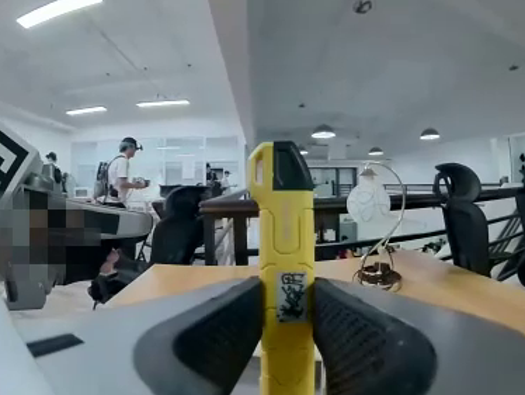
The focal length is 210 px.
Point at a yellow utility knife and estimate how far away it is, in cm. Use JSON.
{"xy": [281, 259], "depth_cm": 9.9}
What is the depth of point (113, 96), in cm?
431.3
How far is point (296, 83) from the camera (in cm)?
439.4
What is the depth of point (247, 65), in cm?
180.7
